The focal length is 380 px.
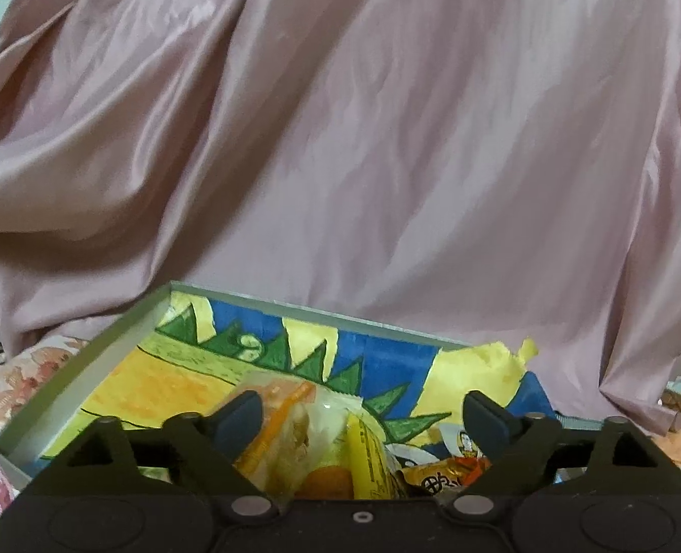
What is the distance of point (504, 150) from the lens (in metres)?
0.333

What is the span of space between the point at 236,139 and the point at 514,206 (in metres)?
0.287

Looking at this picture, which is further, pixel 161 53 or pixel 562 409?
pixel 562 409

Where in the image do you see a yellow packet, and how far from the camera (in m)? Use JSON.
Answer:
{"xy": [369, 463], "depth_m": 0.173}

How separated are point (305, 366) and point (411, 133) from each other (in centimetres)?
25.4

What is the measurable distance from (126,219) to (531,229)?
41.3cm

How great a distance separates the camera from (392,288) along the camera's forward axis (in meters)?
0.409

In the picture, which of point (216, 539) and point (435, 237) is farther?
point (435, 237)

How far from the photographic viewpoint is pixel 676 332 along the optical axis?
0.385 metres

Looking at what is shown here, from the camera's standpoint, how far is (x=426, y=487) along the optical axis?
18.8 centimetres

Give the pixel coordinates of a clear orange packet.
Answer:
[288, 428]

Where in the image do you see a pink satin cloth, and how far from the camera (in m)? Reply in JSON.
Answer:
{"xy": [359, 159], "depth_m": 0.392}

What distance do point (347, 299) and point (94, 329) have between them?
0.270 metres

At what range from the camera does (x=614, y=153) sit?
0.331 metres

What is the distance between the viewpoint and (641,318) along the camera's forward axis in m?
0.397

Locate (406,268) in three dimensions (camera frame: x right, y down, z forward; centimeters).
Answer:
(7.0, -0.9, 39.9)

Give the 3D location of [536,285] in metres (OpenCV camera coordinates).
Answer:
(0.235, 0.008, 0.414)

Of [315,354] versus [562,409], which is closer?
[315,354]

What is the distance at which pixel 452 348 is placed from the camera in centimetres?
33.7

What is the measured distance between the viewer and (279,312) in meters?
0.344
